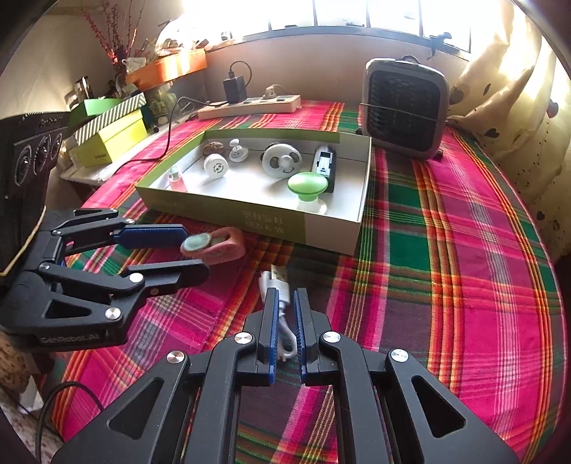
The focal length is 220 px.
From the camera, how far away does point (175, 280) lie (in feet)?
0.363

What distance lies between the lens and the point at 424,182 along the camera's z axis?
213 millimetres

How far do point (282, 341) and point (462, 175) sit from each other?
1.015 ft

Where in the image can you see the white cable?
[282, 286]

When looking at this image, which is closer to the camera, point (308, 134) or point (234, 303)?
point (234, 303)

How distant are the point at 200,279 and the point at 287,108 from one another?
41.2cm

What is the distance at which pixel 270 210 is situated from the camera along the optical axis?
0.153m

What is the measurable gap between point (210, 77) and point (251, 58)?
166 millimetres

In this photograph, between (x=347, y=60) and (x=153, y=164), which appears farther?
(x=347, y=60)

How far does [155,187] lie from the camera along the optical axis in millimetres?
234

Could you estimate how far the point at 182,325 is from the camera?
136 mm

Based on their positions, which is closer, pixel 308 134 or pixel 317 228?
pixel 317 228

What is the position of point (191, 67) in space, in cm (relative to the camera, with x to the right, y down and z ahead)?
(-27.4, -50.7, 45.8)

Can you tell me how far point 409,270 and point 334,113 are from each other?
374mm

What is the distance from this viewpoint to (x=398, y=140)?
0.781 feet

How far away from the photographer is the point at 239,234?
0.164m

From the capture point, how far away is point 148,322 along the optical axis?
13.8 centimetres

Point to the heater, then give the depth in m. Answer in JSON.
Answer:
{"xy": [405, 107], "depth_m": 0.203}

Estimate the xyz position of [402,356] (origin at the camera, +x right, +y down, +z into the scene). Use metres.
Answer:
(0.042, 0.042, 0.062)
